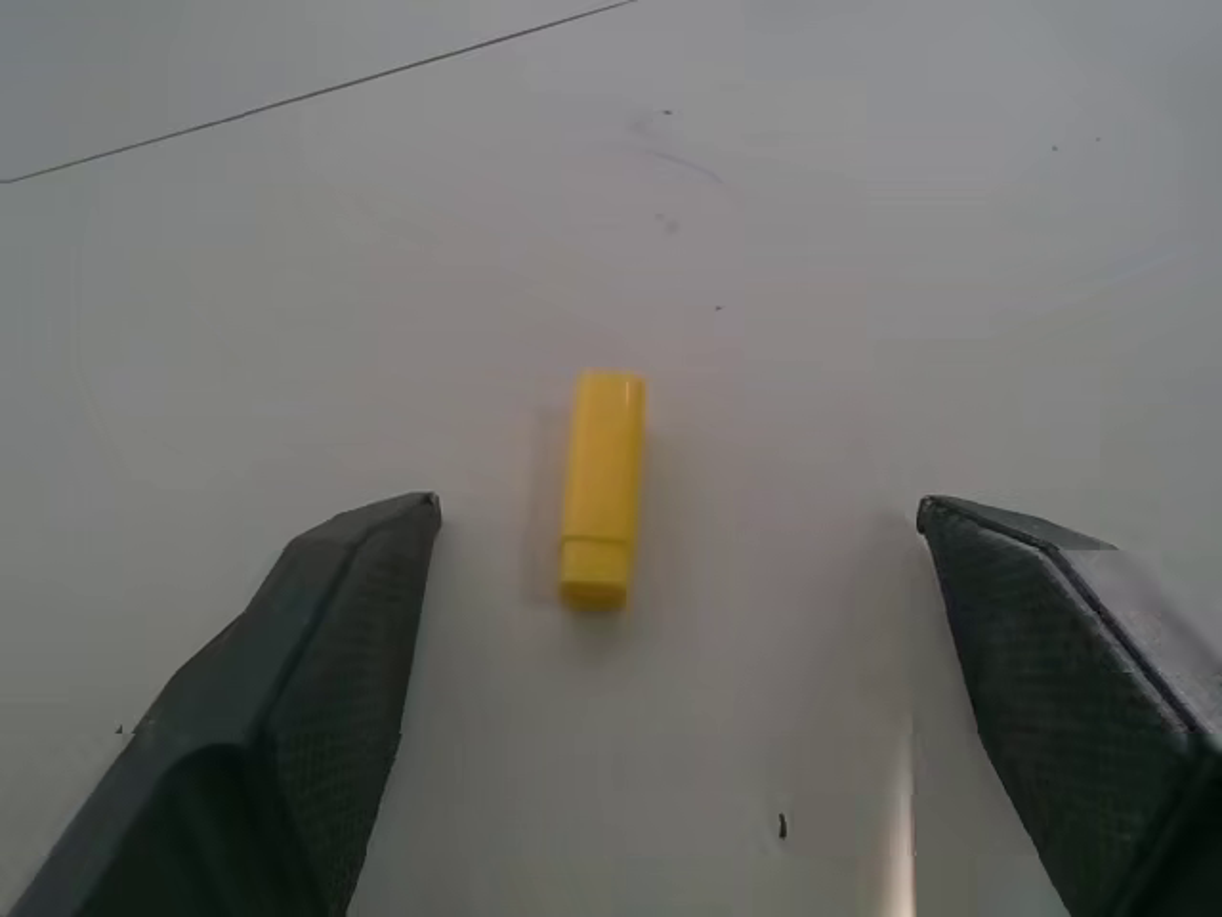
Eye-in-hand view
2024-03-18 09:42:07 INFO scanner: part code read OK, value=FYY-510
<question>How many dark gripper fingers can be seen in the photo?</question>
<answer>Two dark gripper fingers can be seen.</answer>
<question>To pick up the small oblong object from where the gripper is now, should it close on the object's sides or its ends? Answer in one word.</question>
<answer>Sides</answer>
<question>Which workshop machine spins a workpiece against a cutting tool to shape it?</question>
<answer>A lathe spins a workpiece against a cutting tool.</answer>
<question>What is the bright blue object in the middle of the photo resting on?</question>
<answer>The object in the middle is yellow, not blue, and it rests on a pale, smooth surface.</answer>
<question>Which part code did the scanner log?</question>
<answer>The scanner logged part code FYY-510.</answer>
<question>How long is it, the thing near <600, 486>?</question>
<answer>~0.032 meters</answer>
